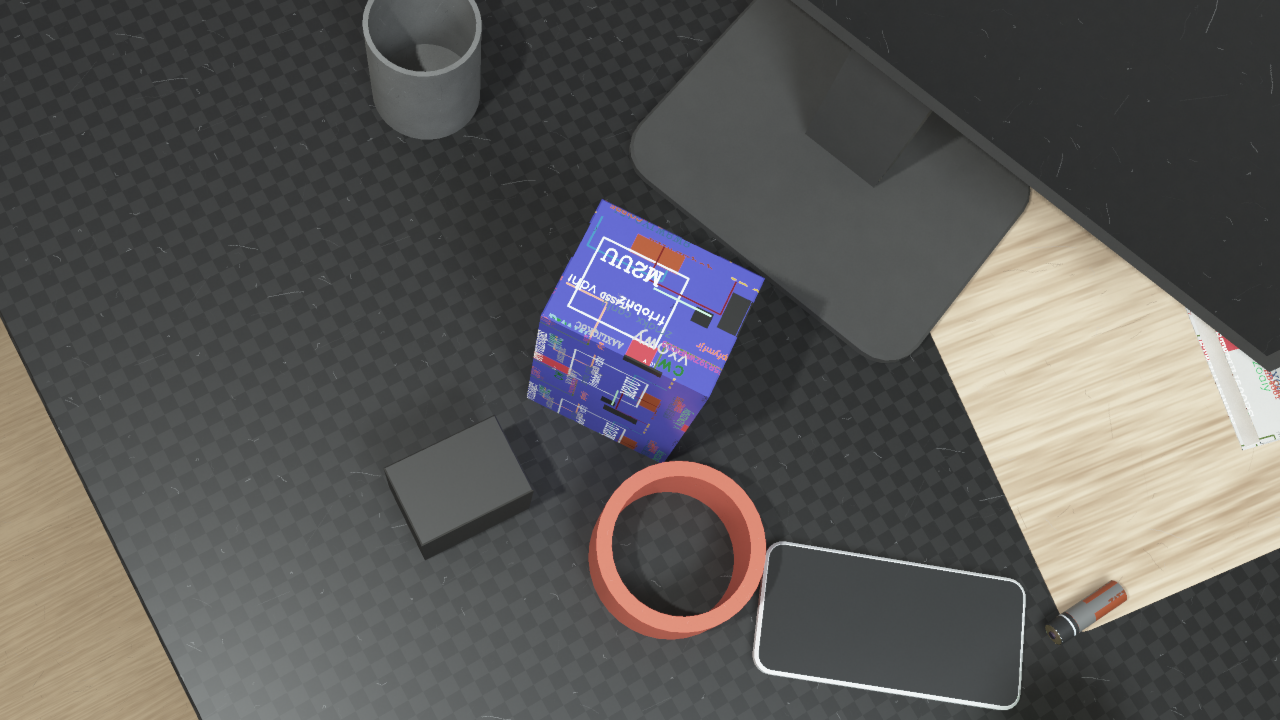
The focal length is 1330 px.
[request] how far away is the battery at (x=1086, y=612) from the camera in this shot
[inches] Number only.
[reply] 30.2
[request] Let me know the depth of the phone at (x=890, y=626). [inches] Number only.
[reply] 29.8
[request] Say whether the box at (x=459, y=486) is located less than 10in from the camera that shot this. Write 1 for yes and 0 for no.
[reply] 0
